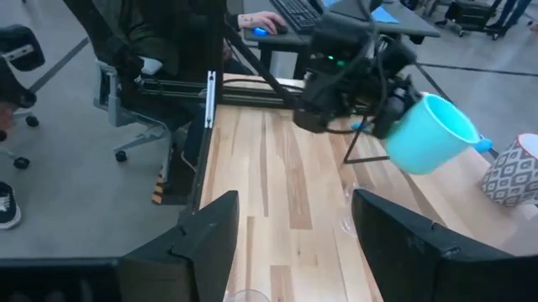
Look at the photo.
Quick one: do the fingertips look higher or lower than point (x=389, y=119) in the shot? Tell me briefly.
In the shot, the fingertips appear lower than point (x=389, y=119).
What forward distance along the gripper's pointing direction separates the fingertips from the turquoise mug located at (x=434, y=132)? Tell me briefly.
231 mm from the fingertips.
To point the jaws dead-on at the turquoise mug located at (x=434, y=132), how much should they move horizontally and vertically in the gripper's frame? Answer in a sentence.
You'd move 195 mm to the right and 41 mm down.
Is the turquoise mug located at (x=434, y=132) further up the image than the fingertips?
Yes.
